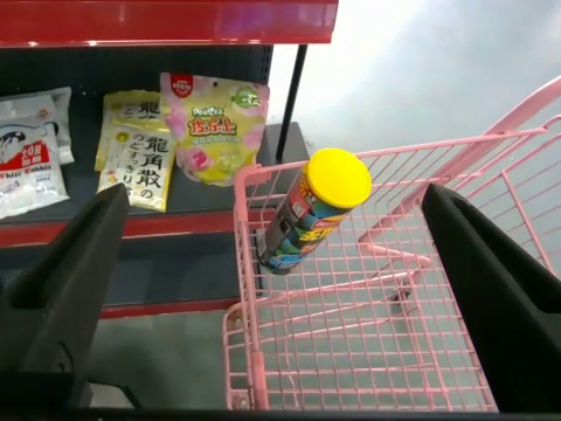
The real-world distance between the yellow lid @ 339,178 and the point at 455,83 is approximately 163.9 centimetres.
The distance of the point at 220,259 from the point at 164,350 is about 29.7 centimetres.
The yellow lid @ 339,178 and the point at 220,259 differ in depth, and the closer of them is the yellow lid @ 339,178.
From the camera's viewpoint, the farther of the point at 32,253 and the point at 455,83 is the point at 455,83.
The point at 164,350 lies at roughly 103.0 centimetres from the camera.
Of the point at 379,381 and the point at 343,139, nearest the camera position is the point at 379,381.
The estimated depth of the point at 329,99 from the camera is 163.7 centimetres.
